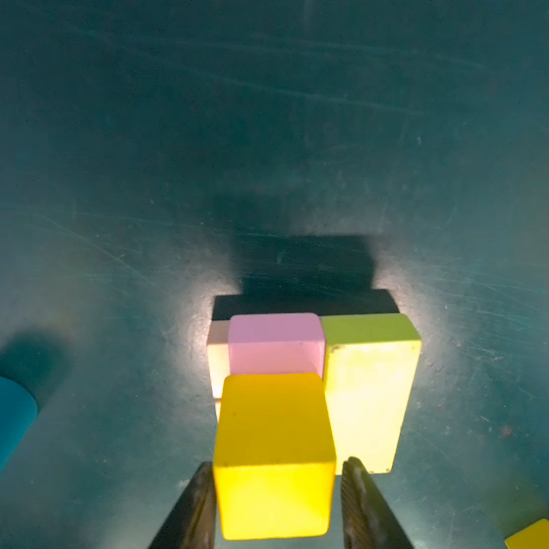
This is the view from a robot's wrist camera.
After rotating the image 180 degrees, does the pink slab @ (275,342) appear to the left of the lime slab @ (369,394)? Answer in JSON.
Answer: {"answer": "no"}
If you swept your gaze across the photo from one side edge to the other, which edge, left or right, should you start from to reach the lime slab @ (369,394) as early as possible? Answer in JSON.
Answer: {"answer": "right"}
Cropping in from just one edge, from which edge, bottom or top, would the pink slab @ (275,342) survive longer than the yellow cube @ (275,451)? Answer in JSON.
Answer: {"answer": "bottom"}
